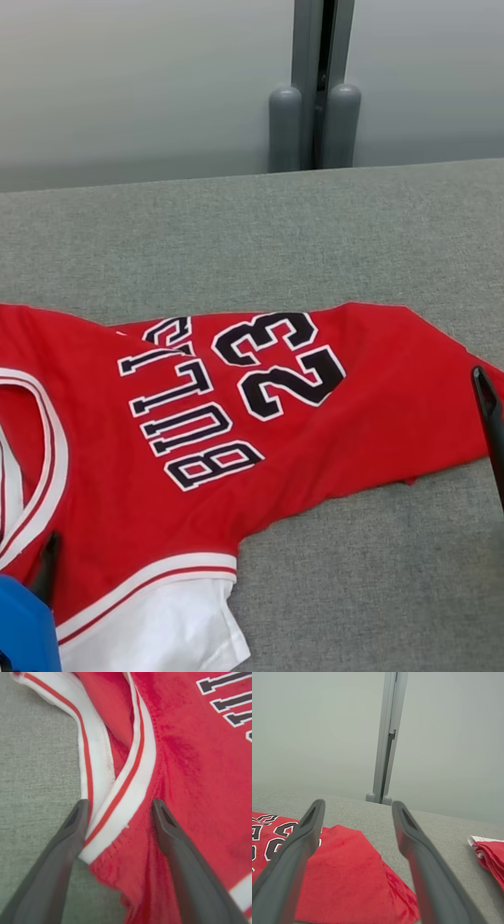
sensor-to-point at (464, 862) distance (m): 0.284
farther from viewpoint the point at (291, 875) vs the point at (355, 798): point at (355, 798)
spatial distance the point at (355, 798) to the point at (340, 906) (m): 0.581
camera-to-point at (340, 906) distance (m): 0.181
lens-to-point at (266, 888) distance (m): 0.053
